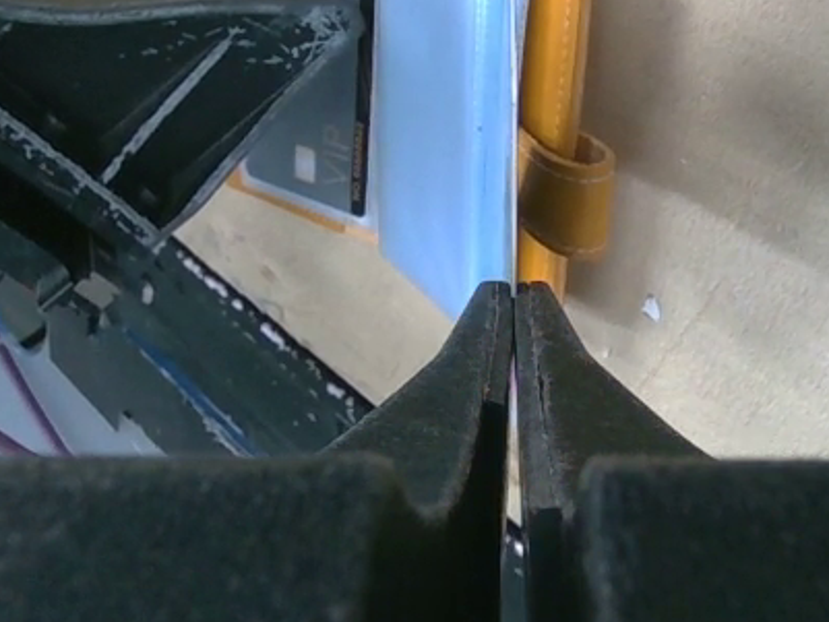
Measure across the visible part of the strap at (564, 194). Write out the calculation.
Actual size: about 2.3 cm
Endpoints: (560, 256), (567, 157)
Size in the image = sqrt((567 - 560)^2 + (256 - 157)^2) = 99 px
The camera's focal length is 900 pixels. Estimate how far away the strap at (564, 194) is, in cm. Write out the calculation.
Distance = focal length * actual size / size in the image = 900 * 2.3 / 99 = 20.9 cm
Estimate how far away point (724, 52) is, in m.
0.193
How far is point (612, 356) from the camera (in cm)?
23.7
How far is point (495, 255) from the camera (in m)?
0.212
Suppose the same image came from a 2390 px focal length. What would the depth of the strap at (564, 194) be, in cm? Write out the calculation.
Distance = focal length * actual size / size in the image = 2390 * 2.3 / 99 = 55.5 cm
